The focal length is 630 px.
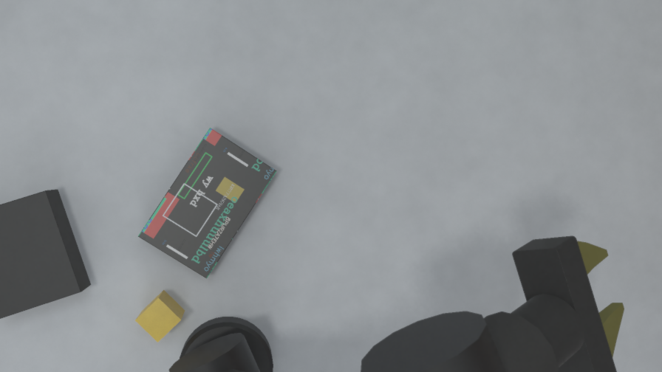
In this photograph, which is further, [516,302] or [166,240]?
[516,302]

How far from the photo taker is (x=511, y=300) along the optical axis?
761 mm

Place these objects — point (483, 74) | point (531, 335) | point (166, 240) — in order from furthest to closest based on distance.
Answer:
point (483, 74), point (166, 240), point (531, 335)

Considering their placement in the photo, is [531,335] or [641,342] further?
[641,342]

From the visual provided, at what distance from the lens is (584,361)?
1.427ft

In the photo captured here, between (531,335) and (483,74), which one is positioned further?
(483,74)

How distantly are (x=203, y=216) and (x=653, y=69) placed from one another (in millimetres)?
570

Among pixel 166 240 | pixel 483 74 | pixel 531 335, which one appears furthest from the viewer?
pixel 483 74

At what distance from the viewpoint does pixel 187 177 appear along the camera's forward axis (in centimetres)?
67.8

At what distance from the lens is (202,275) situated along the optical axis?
683 millimetres

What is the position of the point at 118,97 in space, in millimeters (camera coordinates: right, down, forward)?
(-232, -96, 693)

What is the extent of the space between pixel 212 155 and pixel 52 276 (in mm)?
203

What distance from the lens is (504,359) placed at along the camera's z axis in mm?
369

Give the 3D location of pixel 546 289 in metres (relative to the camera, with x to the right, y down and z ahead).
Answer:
(0.150, 0.072, 0.442)

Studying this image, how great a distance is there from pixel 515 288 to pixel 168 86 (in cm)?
46.7

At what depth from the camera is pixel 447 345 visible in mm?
347

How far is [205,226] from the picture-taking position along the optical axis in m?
0.681

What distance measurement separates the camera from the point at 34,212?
0.643 meters

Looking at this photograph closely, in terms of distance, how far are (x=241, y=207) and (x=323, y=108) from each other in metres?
0.148

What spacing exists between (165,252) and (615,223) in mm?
536

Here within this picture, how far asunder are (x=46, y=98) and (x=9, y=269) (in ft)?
0.604

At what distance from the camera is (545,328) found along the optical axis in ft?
1.331

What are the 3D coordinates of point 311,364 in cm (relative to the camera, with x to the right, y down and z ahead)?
(-2.3, 20.6, 73.0)
